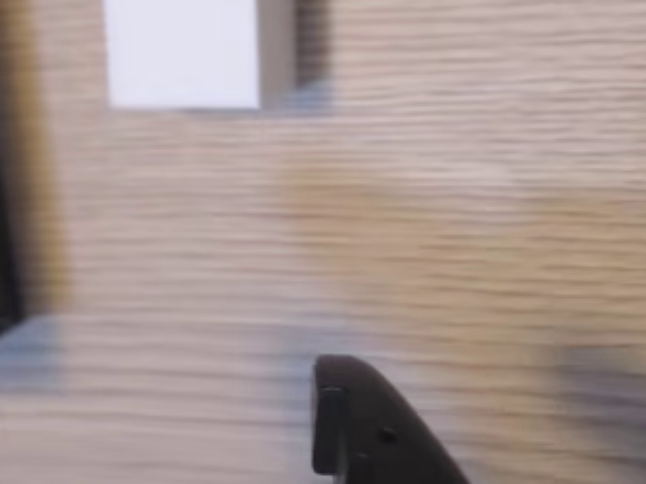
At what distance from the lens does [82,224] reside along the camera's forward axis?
0.652 ft

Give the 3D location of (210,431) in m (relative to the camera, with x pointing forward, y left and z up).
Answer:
(0.193, 0.030, -0.051)

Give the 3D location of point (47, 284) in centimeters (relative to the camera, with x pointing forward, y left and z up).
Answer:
(20.0, 7.7, -1.1)

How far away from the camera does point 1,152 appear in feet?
0.651

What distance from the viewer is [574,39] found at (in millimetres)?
184

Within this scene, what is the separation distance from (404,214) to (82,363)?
97 mm

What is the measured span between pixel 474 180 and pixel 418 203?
14 mm

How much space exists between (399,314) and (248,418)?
0.157ft

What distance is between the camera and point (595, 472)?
0.183 meters

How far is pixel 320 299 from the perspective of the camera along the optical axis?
19.1cm

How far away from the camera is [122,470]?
0.197m

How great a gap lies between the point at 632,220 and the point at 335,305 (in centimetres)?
7.0

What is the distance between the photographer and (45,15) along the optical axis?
19.5cm

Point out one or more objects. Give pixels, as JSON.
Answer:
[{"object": "white block", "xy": [180, 24]}]

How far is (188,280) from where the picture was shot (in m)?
0.195
